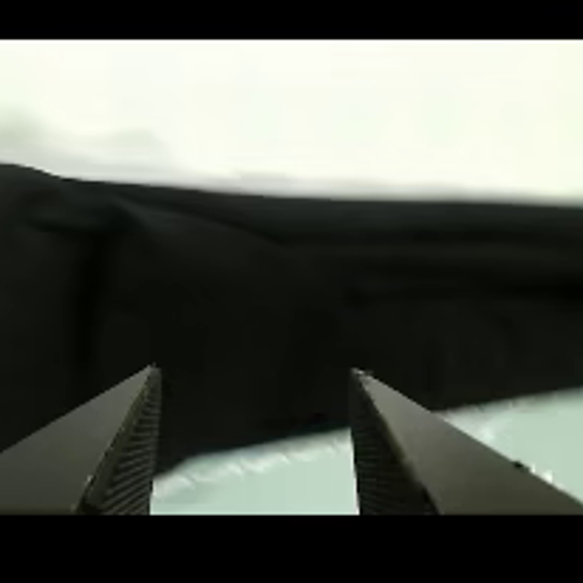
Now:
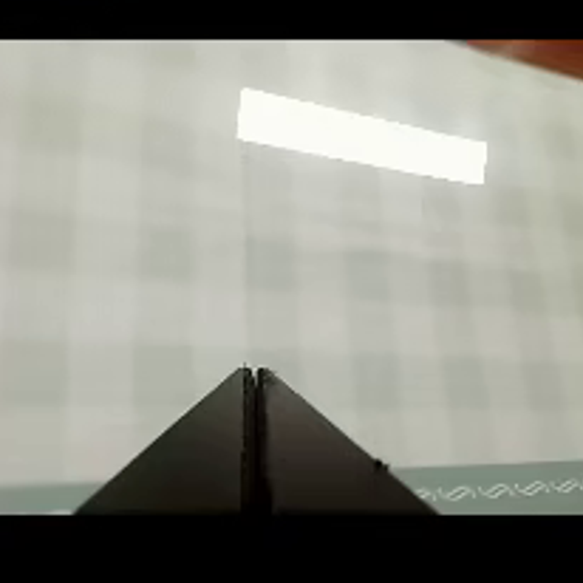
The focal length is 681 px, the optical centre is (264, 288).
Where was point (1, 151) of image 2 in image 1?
out of view
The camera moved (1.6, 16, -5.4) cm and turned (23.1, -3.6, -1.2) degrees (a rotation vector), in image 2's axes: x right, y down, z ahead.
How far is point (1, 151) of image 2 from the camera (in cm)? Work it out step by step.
In image 1: out of view, so can't triangulate
Depth by eye ≈ 41.6 cm
